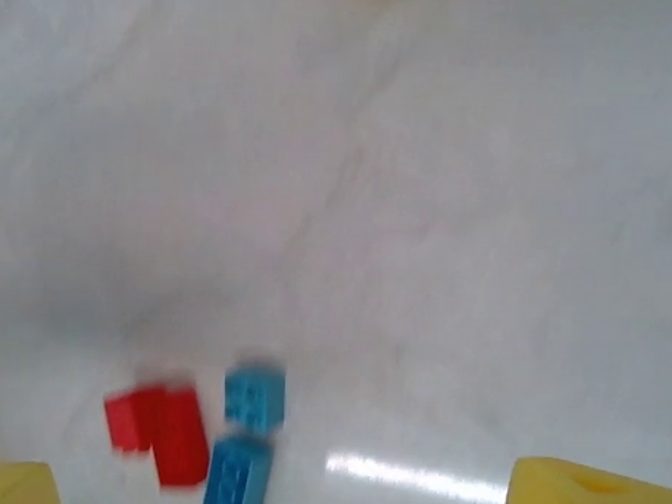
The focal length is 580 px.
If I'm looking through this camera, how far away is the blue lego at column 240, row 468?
351 millimeters
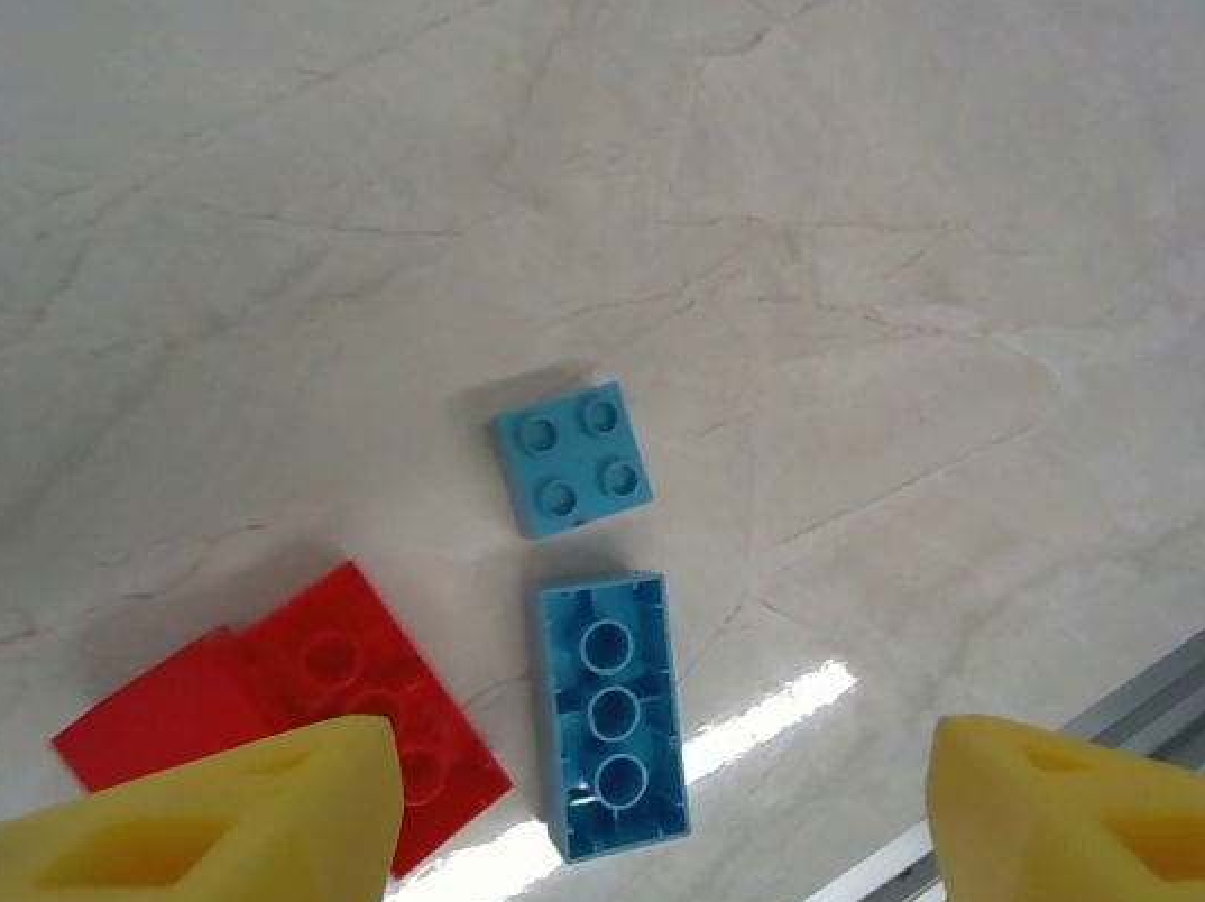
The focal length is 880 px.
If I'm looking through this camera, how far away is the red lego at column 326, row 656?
192 millimeters
